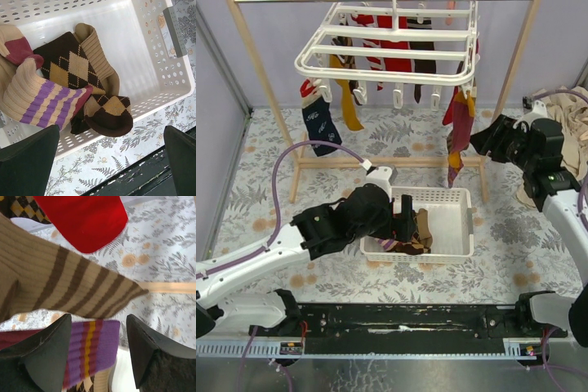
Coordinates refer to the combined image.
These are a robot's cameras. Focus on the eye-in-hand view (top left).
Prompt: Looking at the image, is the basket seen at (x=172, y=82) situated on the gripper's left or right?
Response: right

